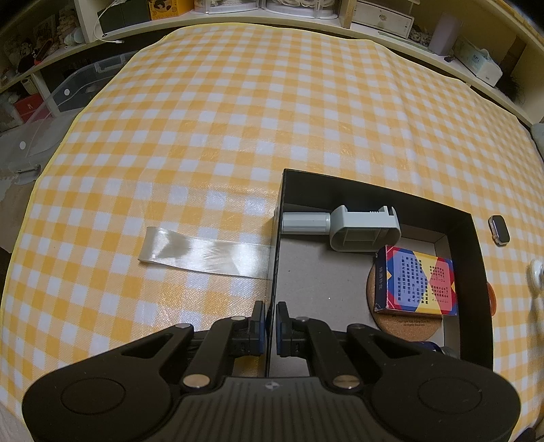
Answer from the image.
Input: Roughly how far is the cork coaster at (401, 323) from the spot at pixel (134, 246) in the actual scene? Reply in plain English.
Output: Looks like 10.2 inches.
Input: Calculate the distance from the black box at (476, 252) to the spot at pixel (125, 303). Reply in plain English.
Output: Around 12.9 inches, point to point.
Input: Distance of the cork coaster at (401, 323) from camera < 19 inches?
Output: yep
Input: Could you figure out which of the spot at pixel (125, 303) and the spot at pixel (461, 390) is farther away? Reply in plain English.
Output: The spot at pixel (125, 303), by depth.
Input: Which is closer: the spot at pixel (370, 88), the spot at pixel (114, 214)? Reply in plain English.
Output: It looks like the spot at pixel (114, 214) is nearer.
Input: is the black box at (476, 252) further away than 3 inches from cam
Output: yep
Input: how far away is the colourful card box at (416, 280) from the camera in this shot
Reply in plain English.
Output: It's roughly 7.9 inches from the lens.
